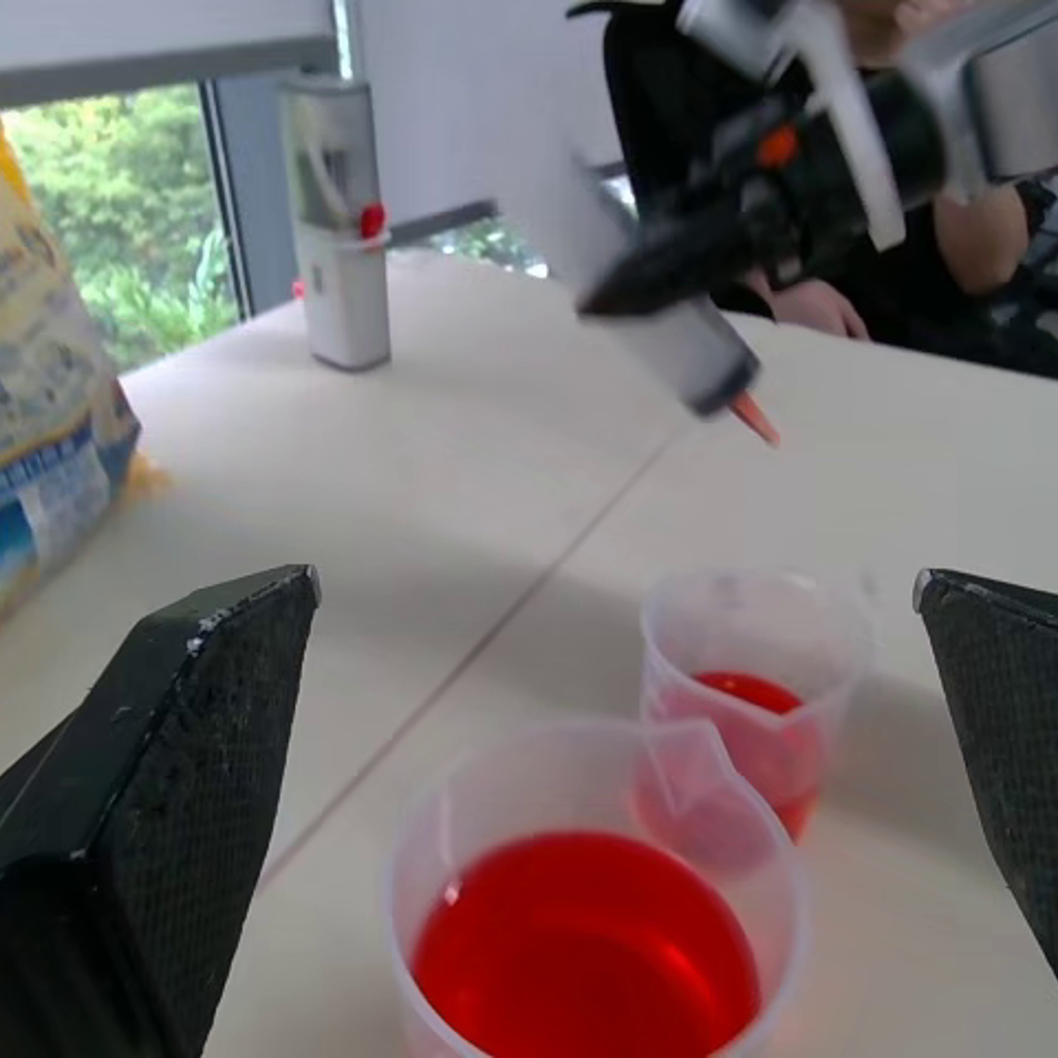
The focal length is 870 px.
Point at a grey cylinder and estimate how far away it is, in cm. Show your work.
Pixel: (336, 219)
Edges: (296, 228), (386, 219)
Span in pixels = sqrt((386 - 296)^2 + (228 - 219)^2) = 90 px
Physical span: about 6.1 cm
Depth = focal length * physical span / span in pixels = 870 * 6.1 / 90 = 59.0 cm
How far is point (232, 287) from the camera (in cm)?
104.0
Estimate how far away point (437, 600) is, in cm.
41.3
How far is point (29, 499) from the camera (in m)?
0.364
